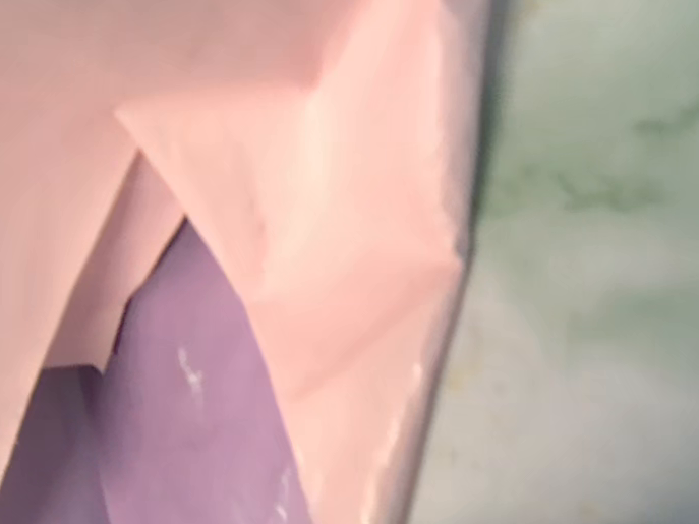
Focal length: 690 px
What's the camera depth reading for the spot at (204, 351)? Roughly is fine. That's 5 in.
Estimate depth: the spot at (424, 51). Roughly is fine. 3 in.
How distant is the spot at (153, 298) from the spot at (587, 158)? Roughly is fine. Somewhere around 4 in.
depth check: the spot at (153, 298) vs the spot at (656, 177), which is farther I think the spot at (153, 298).
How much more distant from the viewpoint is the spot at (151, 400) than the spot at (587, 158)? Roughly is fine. by 3 in
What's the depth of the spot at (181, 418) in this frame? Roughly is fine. Somewhere near 5 in.
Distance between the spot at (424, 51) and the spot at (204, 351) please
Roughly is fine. Approximately 3 in.
